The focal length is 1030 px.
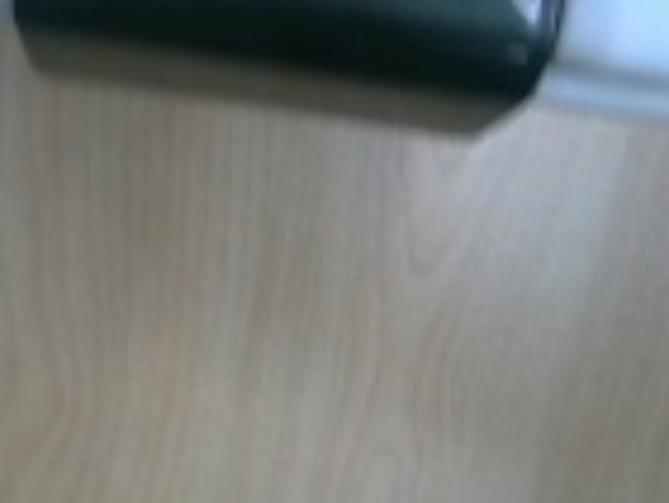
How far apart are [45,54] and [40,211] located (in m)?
0.14

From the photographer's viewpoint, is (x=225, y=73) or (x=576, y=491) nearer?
(x=225, y=73)

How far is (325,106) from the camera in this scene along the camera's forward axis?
14.7cm

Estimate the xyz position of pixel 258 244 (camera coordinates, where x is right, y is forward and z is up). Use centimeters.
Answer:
(-2.1, 28.2, 0.2)

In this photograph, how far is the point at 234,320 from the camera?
0.941 ft

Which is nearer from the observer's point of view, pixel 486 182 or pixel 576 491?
pixel 486 182

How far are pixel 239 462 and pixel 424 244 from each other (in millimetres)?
83

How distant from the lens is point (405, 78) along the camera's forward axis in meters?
0.13

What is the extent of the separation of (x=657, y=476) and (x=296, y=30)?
229 millimetres

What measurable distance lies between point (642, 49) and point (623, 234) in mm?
163

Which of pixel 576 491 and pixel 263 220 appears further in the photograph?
pixel 576 491

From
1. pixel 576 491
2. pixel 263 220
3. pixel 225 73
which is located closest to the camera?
pixel 225 73

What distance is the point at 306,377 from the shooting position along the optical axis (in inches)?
11.55

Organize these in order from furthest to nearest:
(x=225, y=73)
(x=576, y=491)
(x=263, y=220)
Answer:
1. (x=576, y=491)
2. (x=263, y=220)
3. (x=225, y=73)

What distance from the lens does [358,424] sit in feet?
0.98

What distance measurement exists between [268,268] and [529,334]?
7.6 centimetres

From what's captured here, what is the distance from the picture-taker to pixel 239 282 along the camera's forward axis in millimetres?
284

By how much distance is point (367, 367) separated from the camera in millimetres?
294

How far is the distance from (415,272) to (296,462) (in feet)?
0.21

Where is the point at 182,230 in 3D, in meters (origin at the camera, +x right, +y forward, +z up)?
(-0.042, 0.279, 0.006)

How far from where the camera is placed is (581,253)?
0.29 m

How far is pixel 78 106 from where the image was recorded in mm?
268

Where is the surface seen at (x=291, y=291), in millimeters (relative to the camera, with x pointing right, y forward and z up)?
(-13, 287, -11)
